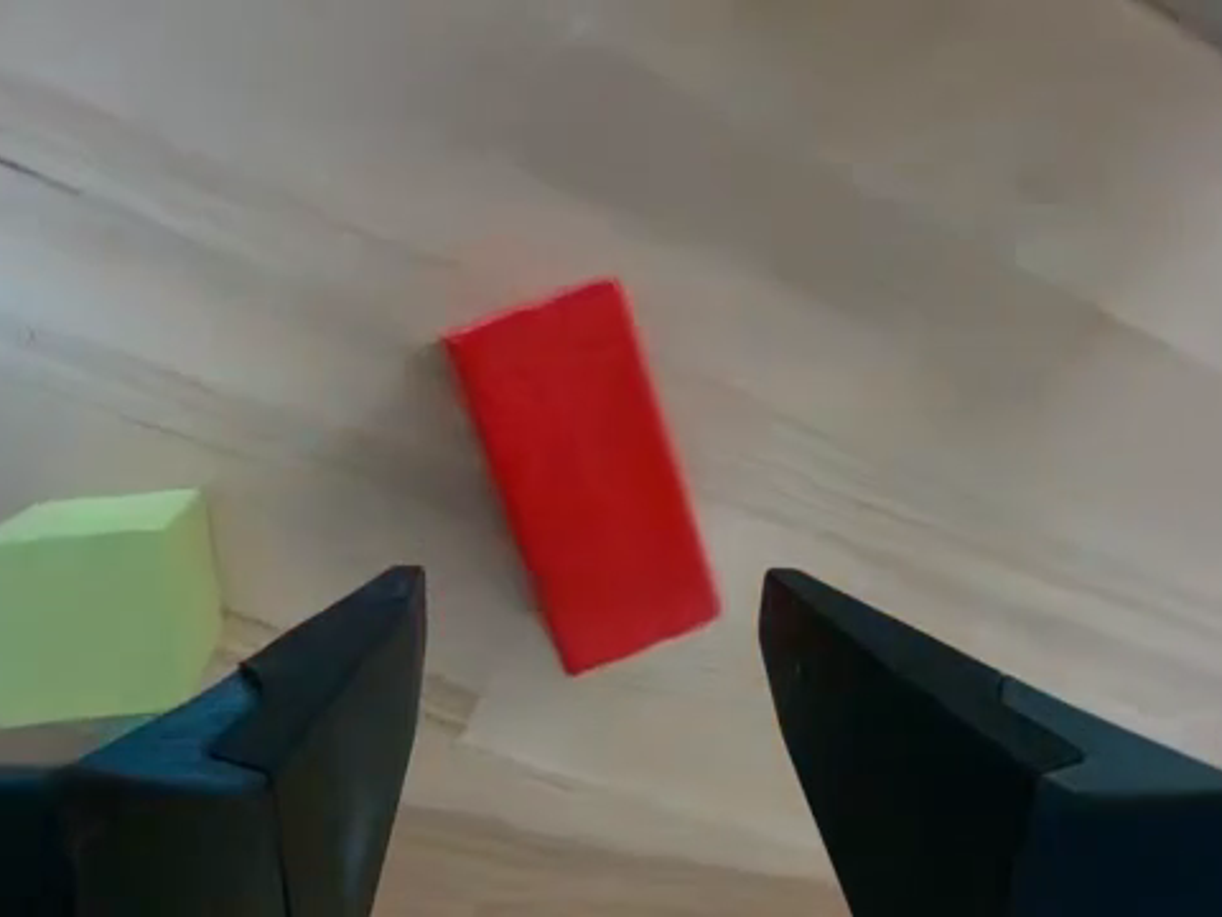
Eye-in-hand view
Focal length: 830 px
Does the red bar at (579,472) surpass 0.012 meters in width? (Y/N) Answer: Y
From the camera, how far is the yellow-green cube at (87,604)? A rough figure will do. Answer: It's about 0.12 meters away.
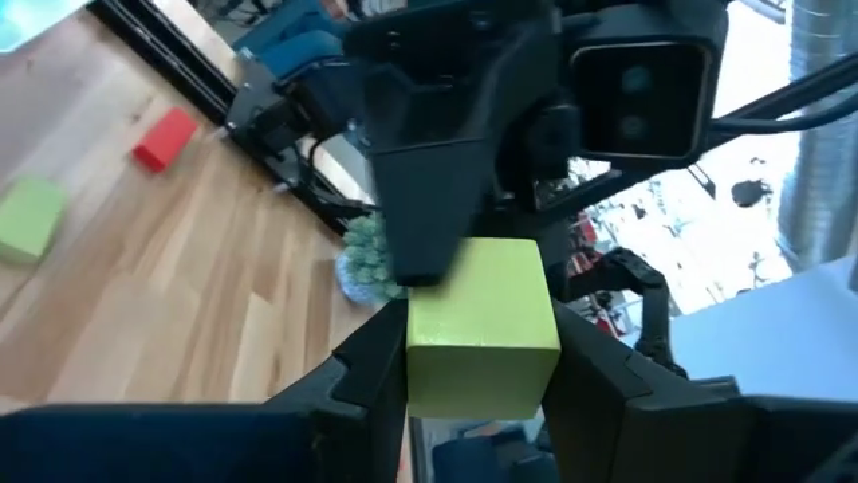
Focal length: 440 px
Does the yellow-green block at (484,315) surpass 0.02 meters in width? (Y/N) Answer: Y
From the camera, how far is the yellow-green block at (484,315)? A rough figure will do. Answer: It's about 0.08 meters away.
